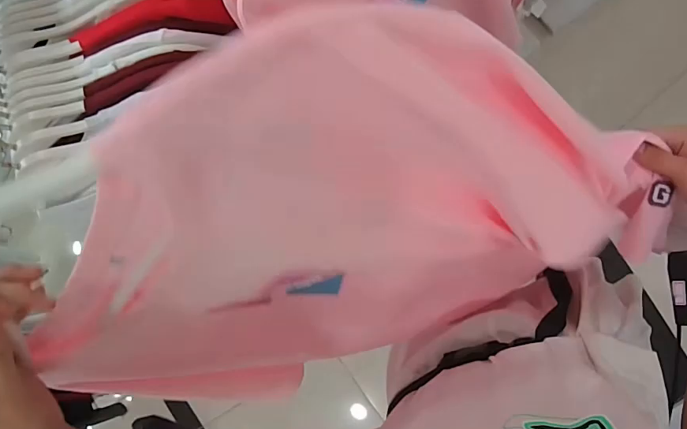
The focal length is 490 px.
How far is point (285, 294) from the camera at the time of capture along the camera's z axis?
1.426ft

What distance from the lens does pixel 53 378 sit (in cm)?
33.7

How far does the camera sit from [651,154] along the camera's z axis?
0.347m

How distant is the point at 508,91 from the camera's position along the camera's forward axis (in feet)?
0.814

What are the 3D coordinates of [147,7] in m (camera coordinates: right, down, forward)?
(-0.238, -0.237, 0.502)

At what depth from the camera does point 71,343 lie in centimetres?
30.2

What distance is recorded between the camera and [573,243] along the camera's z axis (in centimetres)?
32.7

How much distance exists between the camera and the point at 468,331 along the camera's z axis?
0.448 m

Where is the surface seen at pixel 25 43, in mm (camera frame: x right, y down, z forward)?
(-412, -205, 491)

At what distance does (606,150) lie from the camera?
0.348 m

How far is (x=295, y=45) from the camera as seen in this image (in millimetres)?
187
